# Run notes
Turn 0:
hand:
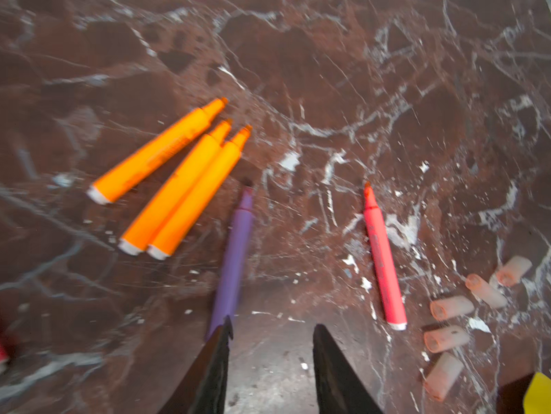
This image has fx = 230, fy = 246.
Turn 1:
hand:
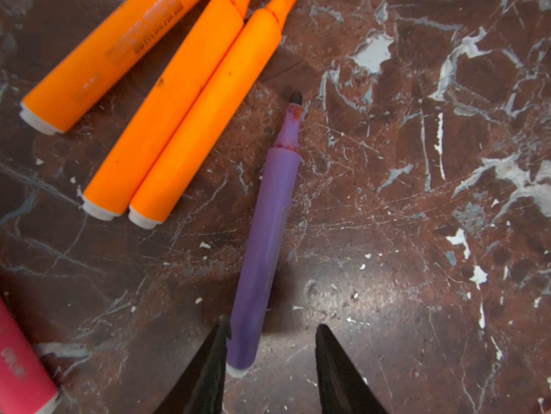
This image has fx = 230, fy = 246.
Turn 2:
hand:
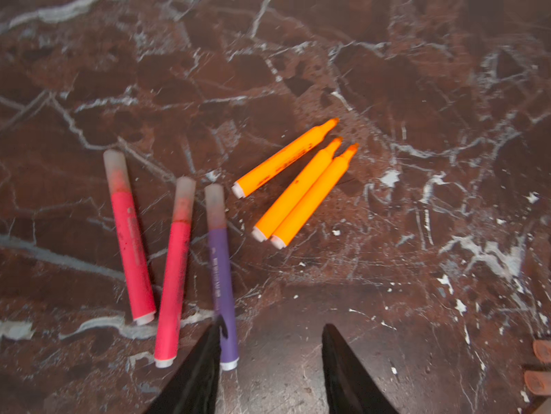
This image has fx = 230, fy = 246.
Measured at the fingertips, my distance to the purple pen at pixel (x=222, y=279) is 9.5 cm.
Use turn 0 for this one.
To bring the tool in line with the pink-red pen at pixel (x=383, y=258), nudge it right.
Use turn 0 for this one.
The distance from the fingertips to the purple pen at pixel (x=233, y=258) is 8.3 cm.
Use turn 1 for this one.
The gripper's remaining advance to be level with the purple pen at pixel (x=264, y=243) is 2.3 cm.
